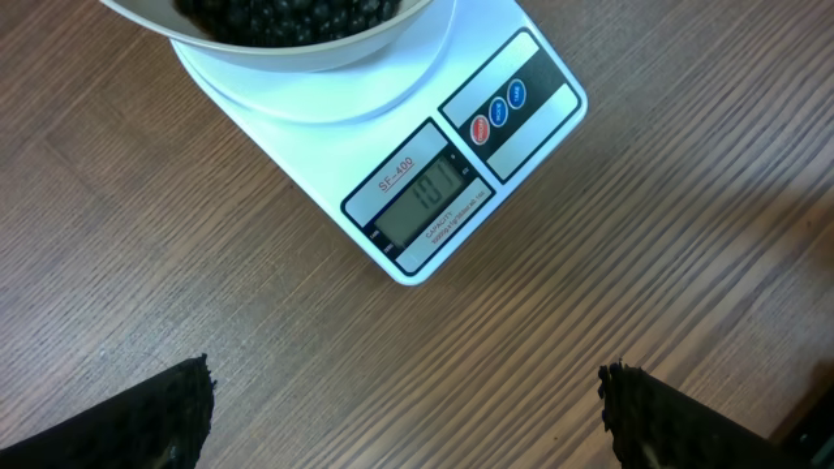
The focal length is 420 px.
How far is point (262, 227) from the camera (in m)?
0.235
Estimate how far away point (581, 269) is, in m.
0.262
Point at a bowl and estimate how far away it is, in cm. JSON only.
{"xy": [343, 47], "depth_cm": 13.8}
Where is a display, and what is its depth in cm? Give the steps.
Position in the image: (424, 197)
Edge pixels: (387, 235), (453, 169)
Size in the image = √((453 − 387)² + (235 − 169)²) = 93 px
Real size ≈ 5.0 cm
Distance = focal length × real size ÷ size in the image = 420 × 5.0 ÷ 93 = 22.6 cm
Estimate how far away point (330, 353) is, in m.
0.242
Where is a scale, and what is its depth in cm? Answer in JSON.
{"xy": [409, 134], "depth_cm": 22.1}
